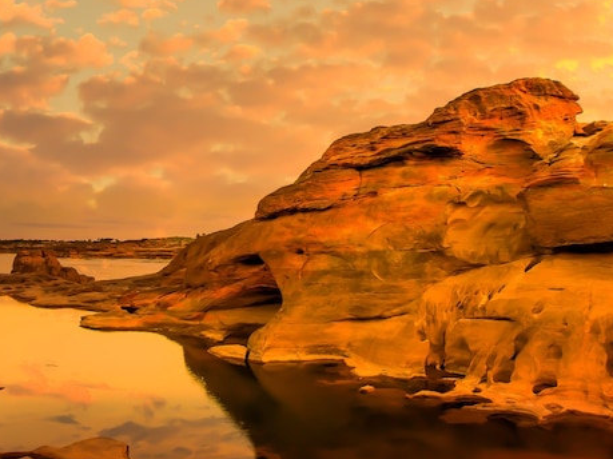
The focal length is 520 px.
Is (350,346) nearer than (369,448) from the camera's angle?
No

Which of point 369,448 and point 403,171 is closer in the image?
point 369,448

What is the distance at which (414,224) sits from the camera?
81.6ft

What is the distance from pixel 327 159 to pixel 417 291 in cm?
1005

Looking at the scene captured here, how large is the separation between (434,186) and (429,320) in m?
7.02

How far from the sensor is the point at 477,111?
26.5 metres

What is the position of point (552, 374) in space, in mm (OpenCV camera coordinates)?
(7510, 4424, 16143)

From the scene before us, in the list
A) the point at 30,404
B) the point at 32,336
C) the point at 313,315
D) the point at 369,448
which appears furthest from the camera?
the point at 32,336

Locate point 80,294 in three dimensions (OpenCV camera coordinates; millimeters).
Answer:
(-22823, 6543, 52255)

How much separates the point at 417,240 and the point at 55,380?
16.4 m

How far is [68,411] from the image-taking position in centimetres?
1595

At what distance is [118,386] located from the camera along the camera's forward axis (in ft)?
62.6

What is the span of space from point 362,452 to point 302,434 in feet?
6.72

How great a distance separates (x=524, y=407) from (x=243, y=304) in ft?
78.0

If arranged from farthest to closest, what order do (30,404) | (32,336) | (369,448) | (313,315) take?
(32,336) > (313,315) > (30,404) > (369,448)

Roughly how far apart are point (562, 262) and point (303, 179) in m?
16.0

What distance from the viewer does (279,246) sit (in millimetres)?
28588

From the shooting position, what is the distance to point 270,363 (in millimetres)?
23041

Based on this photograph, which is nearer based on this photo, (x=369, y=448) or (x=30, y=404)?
(x=369, y=448)

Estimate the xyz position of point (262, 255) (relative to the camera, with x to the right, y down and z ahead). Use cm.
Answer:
(-252, 148, 2968)

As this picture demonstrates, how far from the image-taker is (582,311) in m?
16.2

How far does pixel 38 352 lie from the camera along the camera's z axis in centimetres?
2540

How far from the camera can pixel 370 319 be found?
2382 cm
